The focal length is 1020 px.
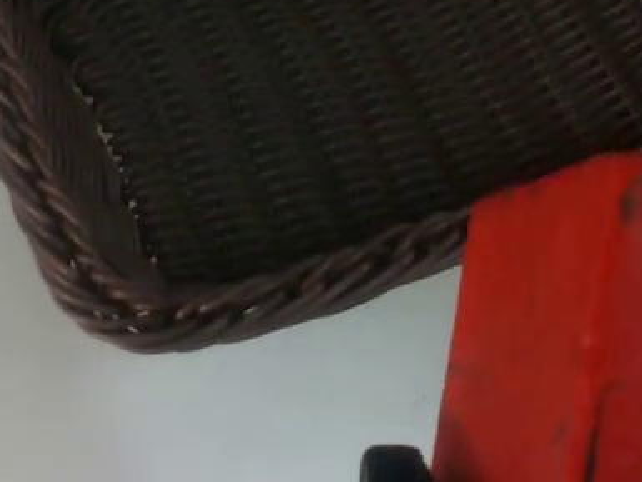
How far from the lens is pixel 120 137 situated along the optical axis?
344mm

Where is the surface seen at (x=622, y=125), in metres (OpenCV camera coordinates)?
(0.111, -0.043, 0.387)

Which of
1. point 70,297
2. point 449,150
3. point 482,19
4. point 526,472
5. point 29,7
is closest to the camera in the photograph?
point 526,472

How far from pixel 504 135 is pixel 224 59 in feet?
0.344

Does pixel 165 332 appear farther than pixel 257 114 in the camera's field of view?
No

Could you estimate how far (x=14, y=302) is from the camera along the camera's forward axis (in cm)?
33.3

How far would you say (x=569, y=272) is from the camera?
0.097 meters

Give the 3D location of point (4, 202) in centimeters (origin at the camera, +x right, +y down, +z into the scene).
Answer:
(-10.8, -1.3, 34.5)

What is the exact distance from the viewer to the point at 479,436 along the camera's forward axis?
11.1cm

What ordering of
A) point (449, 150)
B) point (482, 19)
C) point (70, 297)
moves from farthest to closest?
point (482, 19) > point (449, 150) > point (70, 297)

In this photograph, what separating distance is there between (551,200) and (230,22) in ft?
0.927

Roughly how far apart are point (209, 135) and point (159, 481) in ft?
0.383

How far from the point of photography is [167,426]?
326 mm

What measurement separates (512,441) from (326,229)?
245mm

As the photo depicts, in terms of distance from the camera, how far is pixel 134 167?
13.40 inches

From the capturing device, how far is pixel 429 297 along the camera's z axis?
0.362 metres

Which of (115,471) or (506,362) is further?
(115,471)

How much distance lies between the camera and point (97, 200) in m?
0.303

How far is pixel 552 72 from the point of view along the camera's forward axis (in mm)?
389

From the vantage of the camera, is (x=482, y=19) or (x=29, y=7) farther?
(x=482, y=19)

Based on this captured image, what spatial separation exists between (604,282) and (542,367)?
0.012m

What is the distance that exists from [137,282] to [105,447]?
0.078 m

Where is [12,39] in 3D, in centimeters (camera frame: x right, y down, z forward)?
(-8.8, -5.8, 28.9)
